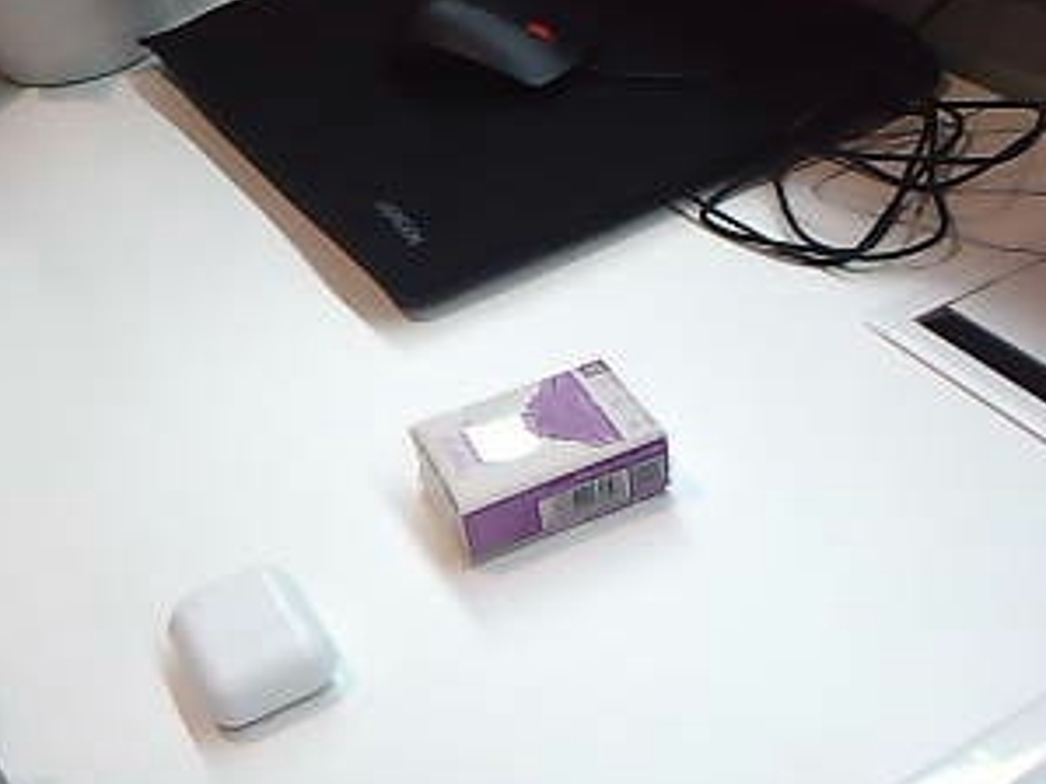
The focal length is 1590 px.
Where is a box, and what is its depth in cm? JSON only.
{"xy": [550, 456], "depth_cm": 52.5}
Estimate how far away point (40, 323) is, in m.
0.718
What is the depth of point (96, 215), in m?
0.792
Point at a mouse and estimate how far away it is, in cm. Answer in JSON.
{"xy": [467, 29], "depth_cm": 76.1}
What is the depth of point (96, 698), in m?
0.514
